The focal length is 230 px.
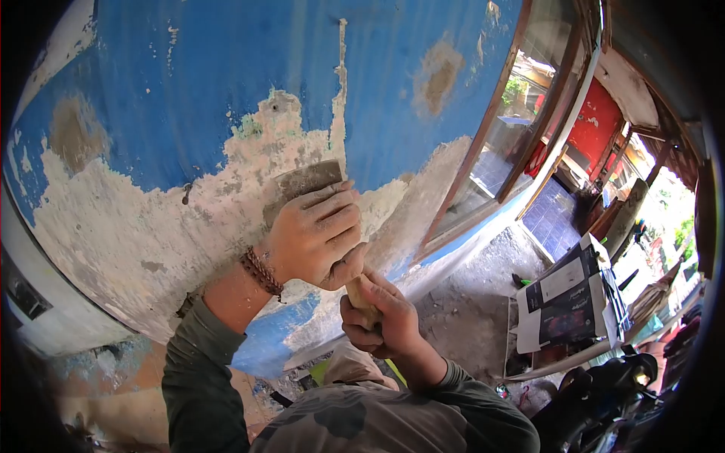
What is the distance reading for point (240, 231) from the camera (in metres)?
0.24

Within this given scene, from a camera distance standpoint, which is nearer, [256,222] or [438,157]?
[256,222]

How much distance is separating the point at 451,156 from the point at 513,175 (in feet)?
2.43

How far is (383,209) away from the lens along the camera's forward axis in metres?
0.38

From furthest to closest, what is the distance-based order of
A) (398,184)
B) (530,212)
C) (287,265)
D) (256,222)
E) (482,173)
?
(482,173) → (530,212) → (398,184) → (256,222) → (287,265)

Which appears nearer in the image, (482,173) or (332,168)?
(332,168)

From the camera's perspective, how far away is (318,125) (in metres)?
0.21

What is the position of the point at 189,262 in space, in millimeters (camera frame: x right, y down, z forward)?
(-195, 51, 215)

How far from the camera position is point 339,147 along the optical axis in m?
0.24

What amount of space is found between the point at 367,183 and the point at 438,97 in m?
0.15

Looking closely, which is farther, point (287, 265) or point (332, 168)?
point (332, 168)

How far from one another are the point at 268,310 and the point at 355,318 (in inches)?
9.74

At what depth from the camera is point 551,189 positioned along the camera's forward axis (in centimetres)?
283.6

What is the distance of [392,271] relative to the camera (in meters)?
0.66

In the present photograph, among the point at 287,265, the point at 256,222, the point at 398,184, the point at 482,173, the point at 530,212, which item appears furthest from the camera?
the point at 482,173

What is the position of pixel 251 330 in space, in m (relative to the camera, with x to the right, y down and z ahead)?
(-0.231, 0.242, 0.428)

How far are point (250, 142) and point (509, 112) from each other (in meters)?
5.60

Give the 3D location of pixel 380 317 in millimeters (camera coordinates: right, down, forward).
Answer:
(25, 108, 239)

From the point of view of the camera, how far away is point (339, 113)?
0.21 metres

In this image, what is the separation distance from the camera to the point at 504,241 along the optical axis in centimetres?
193.6

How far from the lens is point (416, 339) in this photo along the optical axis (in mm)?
230

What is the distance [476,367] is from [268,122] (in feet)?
5.46

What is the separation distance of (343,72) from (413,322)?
25.2cm
